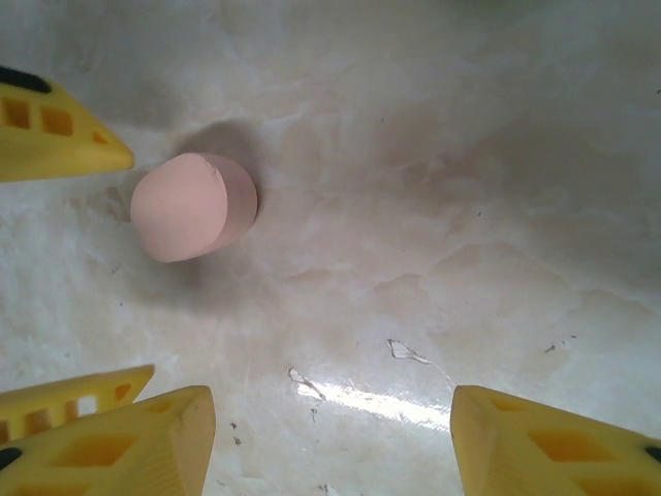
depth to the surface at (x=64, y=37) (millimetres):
227
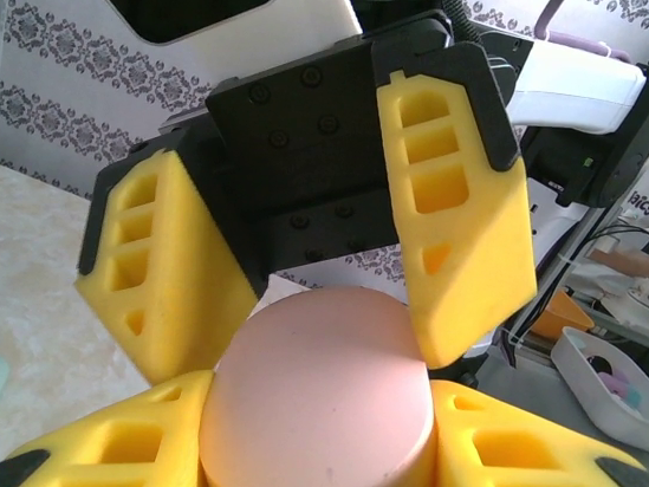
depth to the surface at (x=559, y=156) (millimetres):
425
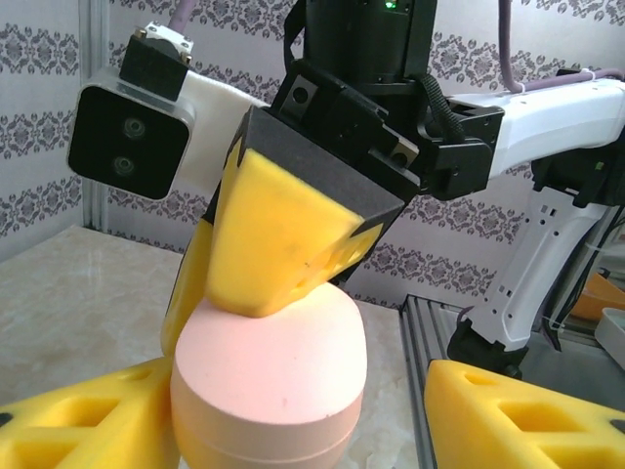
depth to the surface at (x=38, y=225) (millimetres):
731
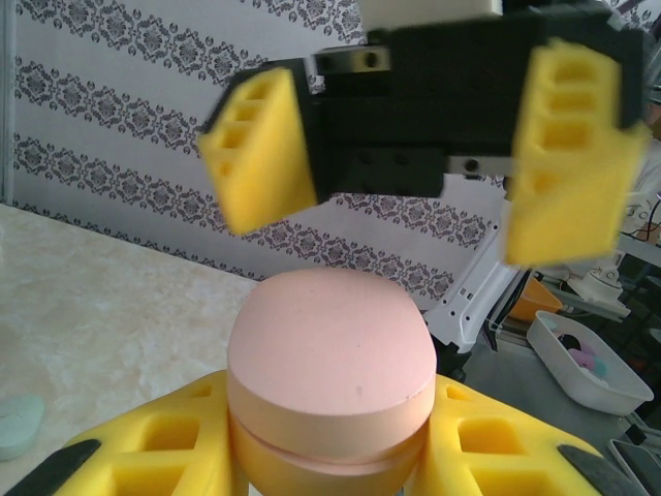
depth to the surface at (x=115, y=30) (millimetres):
657
